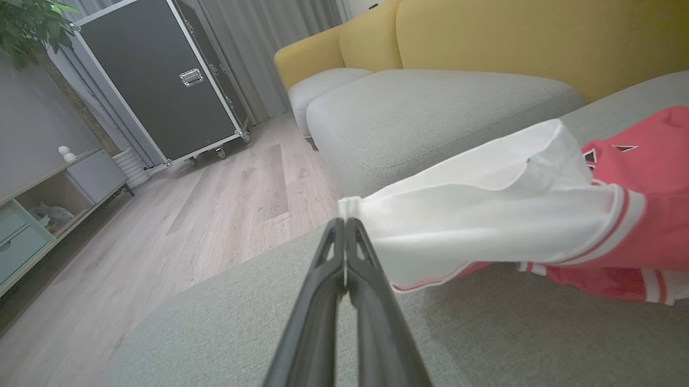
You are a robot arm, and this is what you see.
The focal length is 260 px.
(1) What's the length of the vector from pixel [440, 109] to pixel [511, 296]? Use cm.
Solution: 53.3
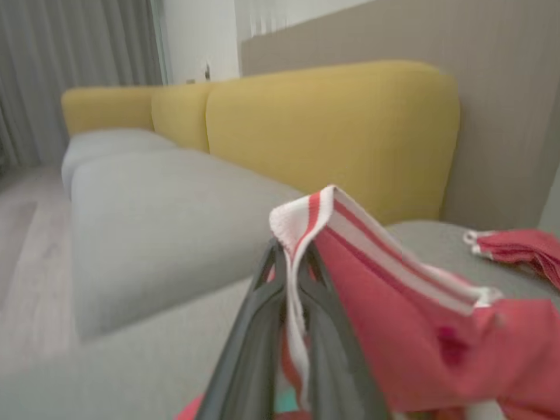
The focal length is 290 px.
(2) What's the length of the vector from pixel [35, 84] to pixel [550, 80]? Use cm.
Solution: 355.7
